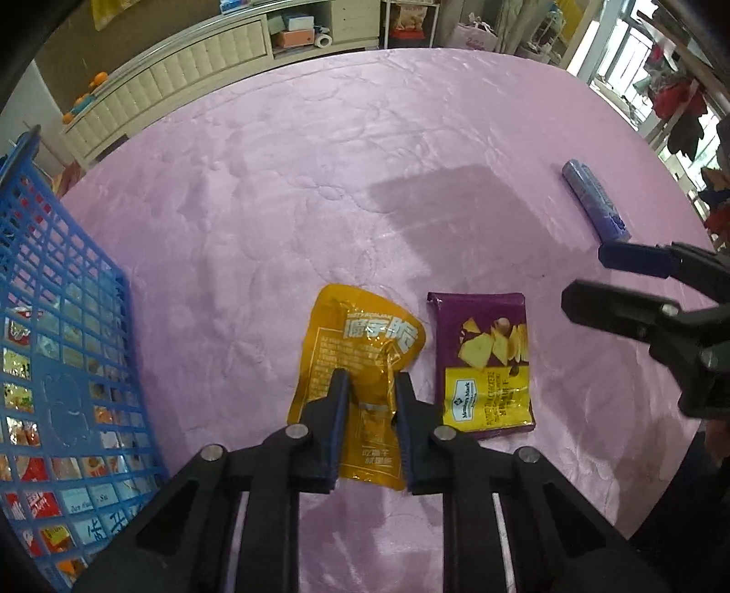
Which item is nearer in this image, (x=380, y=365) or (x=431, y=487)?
(x=431, y=487)

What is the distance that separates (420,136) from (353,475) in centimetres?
20.0

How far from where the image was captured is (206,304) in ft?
0.400

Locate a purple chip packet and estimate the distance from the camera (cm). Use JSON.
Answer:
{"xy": [488, 361], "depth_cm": 11.0}

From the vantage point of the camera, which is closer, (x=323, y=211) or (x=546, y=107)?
(x=323, y=211)

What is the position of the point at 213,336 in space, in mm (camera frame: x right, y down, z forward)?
(-74, 14, 117)

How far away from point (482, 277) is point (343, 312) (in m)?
0.071

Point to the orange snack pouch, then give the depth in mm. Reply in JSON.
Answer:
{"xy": [361, 338], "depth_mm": 113}

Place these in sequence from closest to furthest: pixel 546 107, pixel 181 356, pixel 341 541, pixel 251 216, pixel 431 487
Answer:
pixel 431 487, pixel 341 541, pixel 181 356, pixel 251 216, pixel 546 107

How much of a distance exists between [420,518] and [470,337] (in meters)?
0.084

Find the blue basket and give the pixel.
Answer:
(69,329)

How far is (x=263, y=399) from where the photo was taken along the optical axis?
10.9cm

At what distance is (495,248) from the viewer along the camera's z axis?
137 mm

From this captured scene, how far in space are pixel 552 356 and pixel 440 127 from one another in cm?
17.0

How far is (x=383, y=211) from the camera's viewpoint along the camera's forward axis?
0.142m

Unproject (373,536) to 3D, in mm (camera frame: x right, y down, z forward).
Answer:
(2, 100, 90)

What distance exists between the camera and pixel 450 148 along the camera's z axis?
0.163m

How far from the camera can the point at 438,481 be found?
6.1 cm

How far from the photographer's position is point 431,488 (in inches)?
2.42

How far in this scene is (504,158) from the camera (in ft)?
0.536
